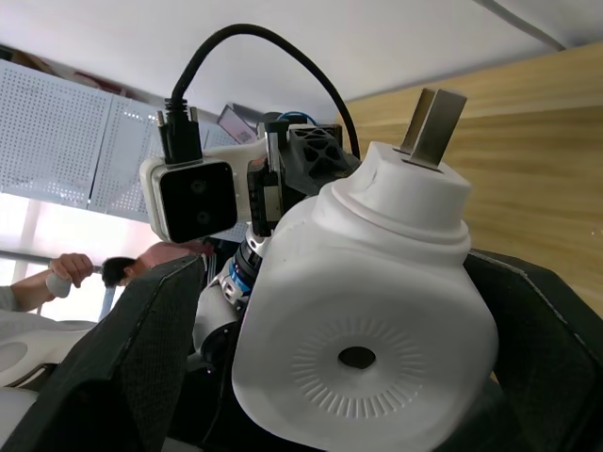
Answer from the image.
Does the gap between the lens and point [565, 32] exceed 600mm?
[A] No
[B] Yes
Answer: [A] No
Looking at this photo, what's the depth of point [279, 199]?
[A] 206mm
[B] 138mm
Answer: [A] 206mm
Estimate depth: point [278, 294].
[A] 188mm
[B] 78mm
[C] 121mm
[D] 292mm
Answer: [B] 78mm
